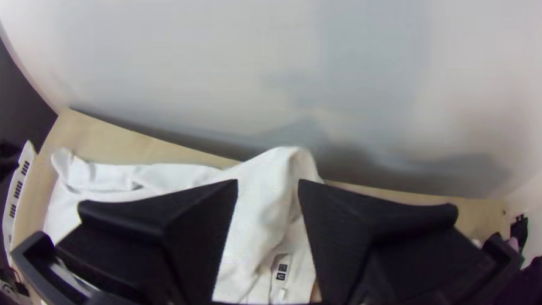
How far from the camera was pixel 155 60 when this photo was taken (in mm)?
221

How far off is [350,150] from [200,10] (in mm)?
251

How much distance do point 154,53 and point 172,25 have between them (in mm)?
61

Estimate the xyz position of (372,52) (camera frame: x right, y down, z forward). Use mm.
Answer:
(87, -82, 147)

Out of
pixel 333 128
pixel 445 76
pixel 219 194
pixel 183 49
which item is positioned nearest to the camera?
pixel 219 194

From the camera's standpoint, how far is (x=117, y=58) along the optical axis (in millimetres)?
232

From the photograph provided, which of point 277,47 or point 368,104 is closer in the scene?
point 277,47

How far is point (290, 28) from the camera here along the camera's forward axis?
151 millimetres

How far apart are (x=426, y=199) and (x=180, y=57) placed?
33.8 cm

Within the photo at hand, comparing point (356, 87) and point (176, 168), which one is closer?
point (356, 87)

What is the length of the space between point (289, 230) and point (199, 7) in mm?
239

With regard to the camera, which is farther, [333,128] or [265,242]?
[333,128]

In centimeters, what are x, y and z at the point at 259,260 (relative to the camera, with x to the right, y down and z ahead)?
(-1.2, 11.3, 19.8)

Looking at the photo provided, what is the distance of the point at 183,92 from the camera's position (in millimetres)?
265

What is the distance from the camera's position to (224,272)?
20.1 cm

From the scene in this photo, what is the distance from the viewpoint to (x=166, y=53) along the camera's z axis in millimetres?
208

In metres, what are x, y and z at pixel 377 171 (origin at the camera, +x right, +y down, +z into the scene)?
(0.168, 0.034, 0.301)

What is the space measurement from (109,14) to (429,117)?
408 millimetres

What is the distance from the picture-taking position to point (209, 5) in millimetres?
144

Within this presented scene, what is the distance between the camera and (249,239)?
206mm

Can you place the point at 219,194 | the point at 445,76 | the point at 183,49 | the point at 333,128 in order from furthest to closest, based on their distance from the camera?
the point at 333,128 > the point at 183,49 > the point at 445,76 > the point at 219,194

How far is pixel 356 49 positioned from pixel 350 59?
1.3 centimetres

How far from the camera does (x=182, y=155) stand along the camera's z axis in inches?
11.22
